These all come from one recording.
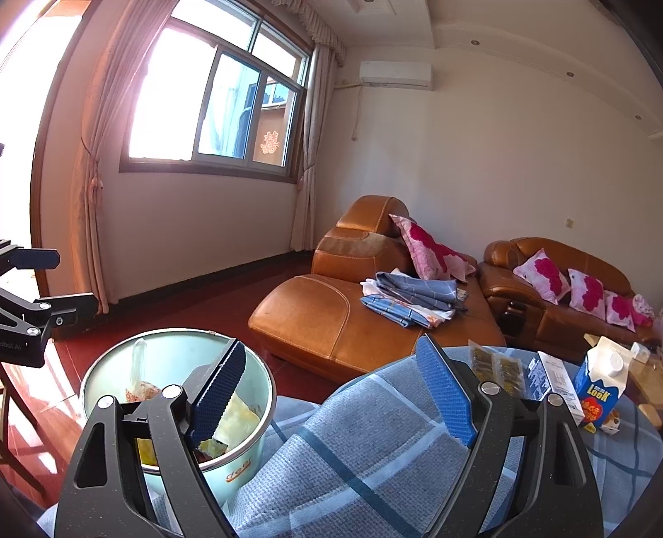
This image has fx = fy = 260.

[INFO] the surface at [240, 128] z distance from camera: 182 cm
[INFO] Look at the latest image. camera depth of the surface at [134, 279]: 124 cm
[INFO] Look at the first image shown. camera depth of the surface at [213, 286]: 187 cm
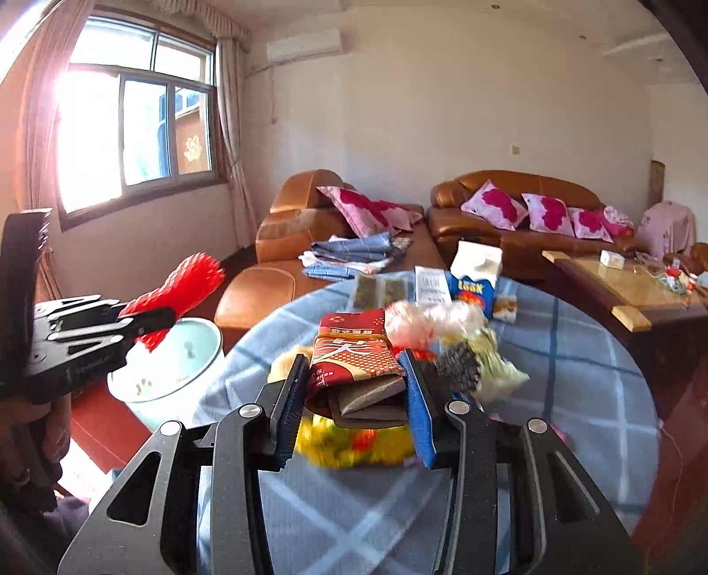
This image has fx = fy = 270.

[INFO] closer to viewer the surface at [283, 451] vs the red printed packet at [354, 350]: the surface at [283, 451]
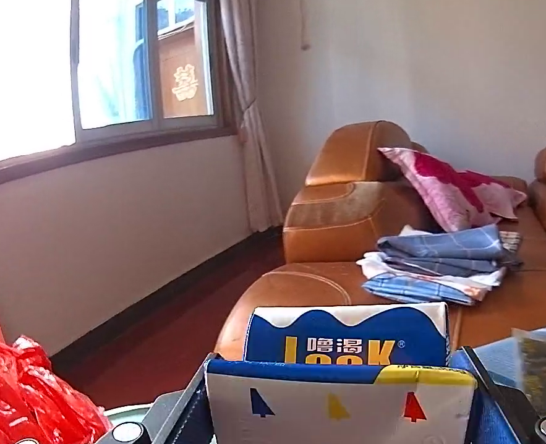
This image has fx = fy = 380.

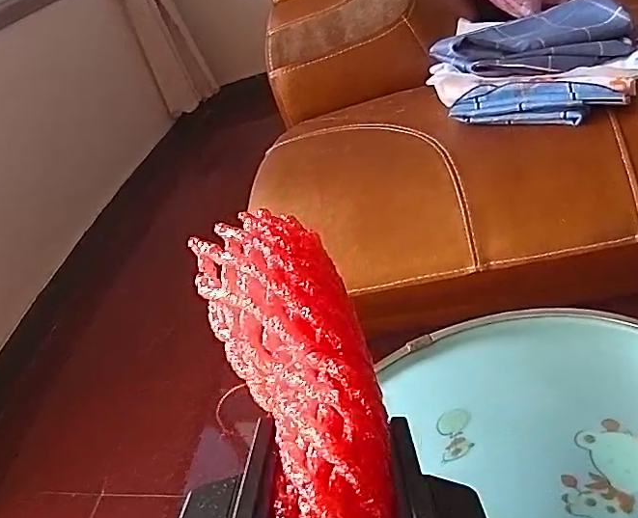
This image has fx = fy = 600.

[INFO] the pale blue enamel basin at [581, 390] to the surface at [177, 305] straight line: 141 cm
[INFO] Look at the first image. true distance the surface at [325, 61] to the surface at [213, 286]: 260 cm
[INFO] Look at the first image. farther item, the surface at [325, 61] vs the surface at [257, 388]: the surface at [325, 61]
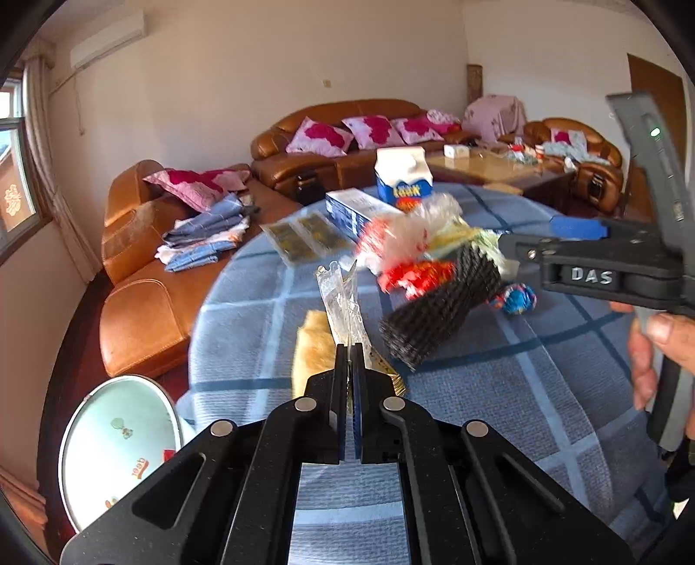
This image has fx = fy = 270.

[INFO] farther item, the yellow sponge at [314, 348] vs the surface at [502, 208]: the surface at [502, 208]
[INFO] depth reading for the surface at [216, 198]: 135 cm
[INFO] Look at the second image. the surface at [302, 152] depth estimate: 258 cm
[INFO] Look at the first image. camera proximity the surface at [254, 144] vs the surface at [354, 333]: the surface at [354, 333]
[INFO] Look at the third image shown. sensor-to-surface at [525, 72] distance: 199 cm
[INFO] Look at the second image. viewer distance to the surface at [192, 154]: 208 cm
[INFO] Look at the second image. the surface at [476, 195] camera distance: 206 cm
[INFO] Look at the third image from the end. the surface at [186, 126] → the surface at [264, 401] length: 239 cm
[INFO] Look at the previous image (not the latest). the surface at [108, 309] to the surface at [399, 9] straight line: 116 cm
